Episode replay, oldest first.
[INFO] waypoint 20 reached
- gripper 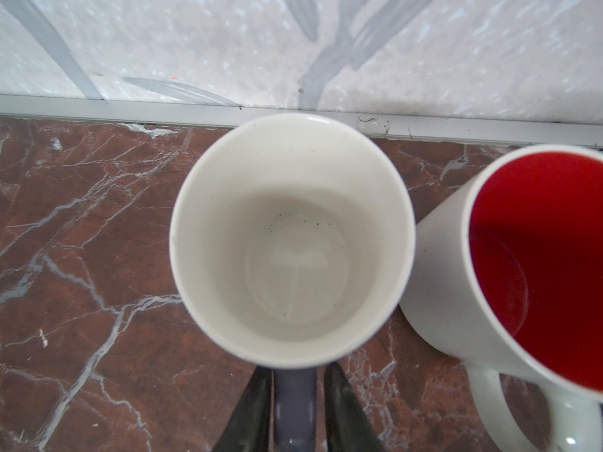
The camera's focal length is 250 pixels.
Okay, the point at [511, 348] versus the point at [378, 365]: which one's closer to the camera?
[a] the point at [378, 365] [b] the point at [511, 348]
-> b
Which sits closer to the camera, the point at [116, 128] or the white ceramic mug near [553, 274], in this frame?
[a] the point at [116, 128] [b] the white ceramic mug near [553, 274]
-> b
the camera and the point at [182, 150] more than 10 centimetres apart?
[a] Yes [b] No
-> a
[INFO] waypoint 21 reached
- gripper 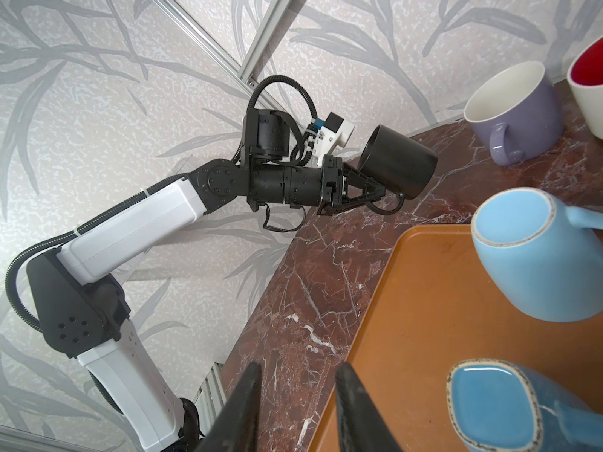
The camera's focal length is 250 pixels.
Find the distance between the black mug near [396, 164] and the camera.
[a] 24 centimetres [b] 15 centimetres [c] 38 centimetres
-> c
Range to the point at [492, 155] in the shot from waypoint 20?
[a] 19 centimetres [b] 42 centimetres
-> a
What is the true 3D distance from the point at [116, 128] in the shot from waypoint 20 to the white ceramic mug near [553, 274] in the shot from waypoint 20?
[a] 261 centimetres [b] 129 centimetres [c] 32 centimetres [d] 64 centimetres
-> c
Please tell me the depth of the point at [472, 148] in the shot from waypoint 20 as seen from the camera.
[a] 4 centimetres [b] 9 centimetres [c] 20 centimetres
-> c
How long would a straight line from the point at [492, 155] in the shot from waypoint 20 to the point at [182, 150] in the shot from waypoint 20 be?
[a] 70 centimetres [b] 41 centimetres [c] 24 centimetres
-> c
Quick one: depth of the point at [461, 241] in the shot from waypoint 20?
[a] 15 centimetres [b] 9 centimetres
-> b
